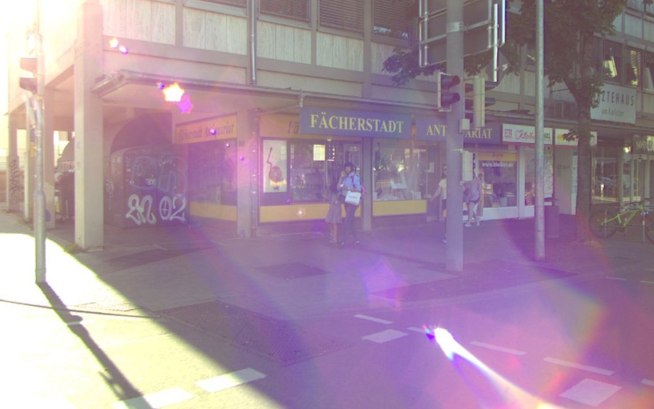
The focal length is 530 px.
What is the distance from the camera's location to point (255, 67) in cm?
1191

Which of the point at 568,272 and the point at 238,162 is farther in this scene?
the point at 238,162

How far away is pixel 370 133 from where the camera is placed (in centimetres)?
1224

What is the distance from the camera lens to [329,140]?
14.5 m

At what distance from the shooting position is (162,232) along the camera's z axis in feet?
40.1

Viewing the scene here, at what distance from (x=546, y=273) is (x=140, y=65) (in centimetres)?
834

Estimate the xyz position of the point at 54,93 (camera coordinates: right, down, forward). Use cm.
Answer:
(-789, -308, 1462)

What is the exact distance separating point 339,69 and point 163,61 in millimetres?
4716

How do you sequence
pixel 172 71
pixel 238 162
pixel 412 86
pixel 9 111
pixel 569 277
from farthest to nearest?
pixel 9 111
pixel 412 86
pixel 238 162
pixel 172 71
pixel 569 277

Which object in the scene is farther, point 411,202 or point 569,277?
point 411,202

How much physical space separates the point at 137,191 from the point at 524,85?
43.2ft

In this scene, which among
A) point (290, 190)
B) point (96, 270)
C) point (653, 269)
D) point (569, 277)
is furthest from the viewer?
point (290, 190)

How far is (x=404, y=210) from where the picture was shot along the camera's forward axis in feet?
50.4

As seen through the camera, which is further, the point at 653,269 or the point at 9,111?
the point at 9,111

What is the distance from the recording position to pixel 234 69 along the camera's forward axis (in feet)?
38.7

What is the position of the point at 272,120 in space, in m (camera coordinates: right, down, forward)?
(-1.29, -1.89, 12.47)

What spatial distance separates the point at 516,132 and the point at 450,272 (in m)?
8.20

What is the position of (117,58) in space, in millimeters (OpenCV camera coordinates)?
(-4170, -2787, 10162)

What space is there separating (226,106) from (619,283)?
27.0ft

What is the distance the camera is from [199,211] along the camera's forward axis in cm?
1438

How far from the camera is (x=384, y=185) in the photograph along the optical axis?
16088mm

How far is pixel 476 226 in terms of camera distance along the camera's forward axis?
15.1 metres

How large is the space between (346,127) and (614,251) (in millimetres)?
5857
